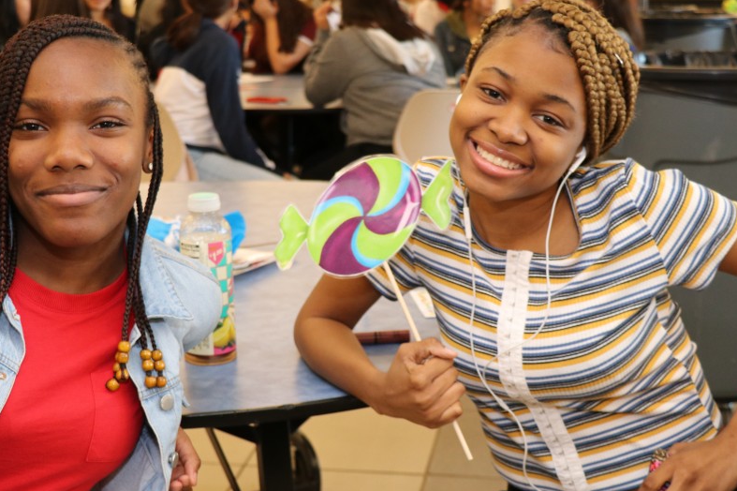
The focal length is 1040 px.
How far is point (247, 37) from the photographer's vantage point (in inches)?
248

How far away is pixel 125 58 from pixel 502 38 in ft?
1.55

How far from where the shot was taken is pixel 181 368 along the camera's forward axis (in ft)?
4.72

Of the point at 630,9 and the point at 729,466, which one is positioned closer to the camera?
the point at 729,466

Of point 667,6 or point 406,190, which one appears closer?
point 406,190

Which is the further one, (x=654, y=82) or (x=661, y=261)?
(x=654, y=82)

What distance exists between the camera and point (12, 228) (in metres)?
1.19

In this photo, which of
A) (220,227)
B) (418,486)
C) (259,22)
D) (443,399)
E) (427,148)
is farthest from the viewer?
(259,22)

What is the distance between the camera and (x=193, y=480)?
133 cm

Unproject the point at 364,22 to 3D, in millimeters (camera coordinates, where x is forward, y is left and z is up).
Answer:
(4082, 15, 875)

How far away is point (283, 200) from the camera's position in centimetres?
233

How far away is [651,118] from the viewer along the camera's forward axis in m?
2.72

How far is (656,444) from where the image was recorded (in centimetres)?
139

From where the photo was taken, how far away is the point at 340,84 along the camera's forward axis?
402cm

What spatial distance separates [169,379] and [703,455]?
0.68 m

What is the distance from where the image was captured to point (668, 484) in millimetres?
1334

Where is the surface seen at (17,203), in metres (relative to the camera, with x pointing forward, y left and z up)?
(1.18, 0.40, 0.05)

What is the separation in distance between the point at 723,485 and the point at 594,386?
201 millimetres

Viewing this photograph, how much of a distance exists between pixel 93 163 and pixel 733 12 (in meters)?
7.91

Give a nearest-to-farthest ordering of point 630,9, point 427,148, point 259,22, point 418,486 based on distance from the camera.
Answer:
point 418,486
point 427,148
point 630,9
point 259,22

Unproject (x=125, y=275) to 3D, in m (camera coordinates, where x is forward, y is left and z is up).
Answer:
(1.28, 0.30, -0.04)

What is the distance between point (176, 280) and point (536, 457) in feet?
1.78

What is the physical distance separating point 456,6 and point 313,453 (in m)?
3.54
